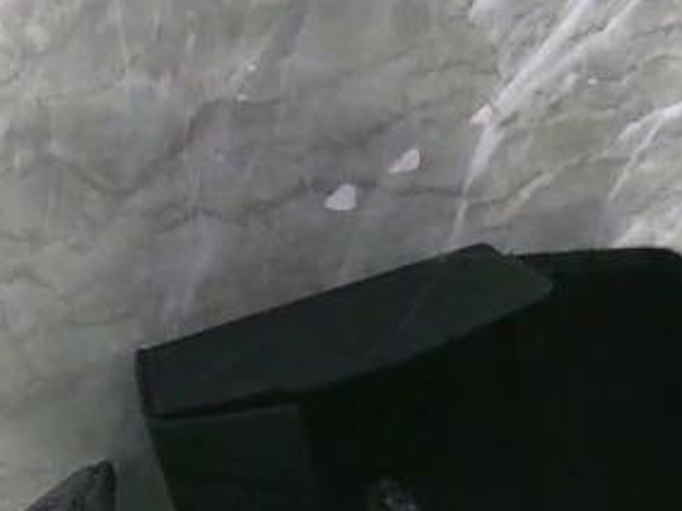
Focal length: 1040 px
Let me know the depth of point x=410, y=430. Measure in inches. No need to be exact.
roughly 5 inches

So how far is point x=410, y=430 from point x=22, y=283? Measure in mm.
roughly 56 millimetres

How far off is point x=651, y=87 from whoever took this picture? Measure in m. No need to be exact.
roughly 0.16 metres

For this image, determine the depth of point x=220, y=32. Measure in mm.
roughly 138 millimetres

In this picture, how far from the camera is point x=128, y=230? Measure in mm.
roughly 141 millimetres

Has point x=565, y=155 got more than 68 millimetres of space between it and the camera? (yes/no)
yes

